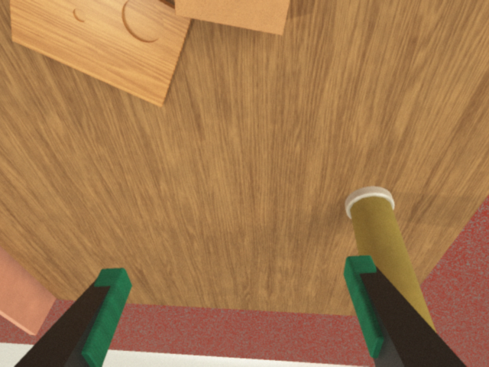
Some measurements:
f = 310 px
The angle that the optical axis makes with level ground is 45°.
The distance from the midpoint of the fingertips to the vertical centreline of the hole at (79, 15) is 24 cm.
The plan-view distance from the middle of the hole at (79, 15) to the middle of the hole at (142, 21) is 8 cm.
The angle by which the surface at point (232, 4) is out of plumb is 90°.
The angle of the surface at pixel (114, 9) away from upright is 90°.
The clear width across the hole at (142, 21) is 5 cm.
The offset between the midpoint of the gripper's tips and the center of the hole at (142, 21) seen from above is 16 cm.
